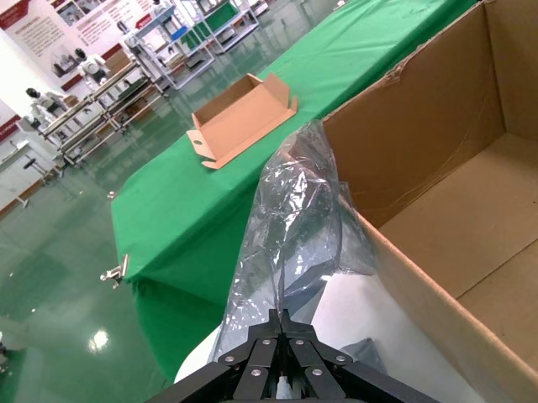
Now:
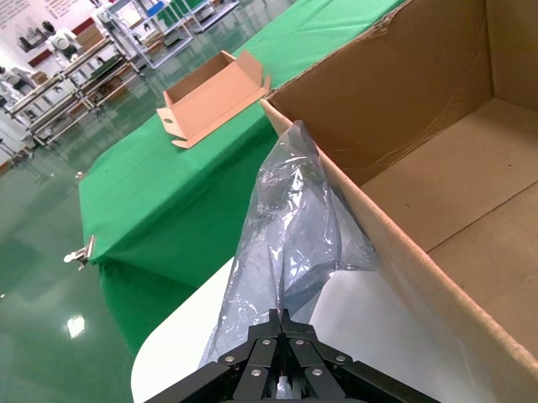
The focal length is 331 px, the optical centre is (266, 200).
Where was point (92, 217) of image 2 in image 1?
[126, 236]
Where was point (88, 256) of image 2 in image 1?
[123, 275]
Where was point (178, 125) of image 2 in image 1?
[207, 146]
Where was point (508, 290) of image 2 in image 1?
out of view
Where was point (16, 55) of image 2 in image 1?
[50, 81]
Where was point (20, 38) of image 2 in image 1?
[54, 64]
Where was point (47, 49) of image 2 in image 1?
[78, 74]
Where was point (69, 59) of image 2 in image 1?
[98, 82]
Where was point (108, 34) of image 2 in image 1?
[134, 58]
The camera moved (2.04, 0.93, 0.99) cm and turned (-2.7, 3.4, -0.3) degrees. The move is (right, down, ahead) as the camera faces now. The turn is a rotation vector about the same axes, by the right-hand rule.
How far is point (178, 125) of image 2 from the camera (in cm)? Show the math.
Same point in image 1: (207, 146)
Lens distortion: small
With the camera's turn undone = (207, 146) rotated by (2.7, -3.4, 0.3) degrees = (186, 129)
Parallax in x = 186 - 178 = 8 px, too small to triangulate
Depth by eye ≈ 87.2 cm
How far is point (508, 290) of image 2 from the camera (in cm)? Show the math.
Same point in image 1: out of view, so can't triangulate
Depth by eye ≈ 24.5 cm
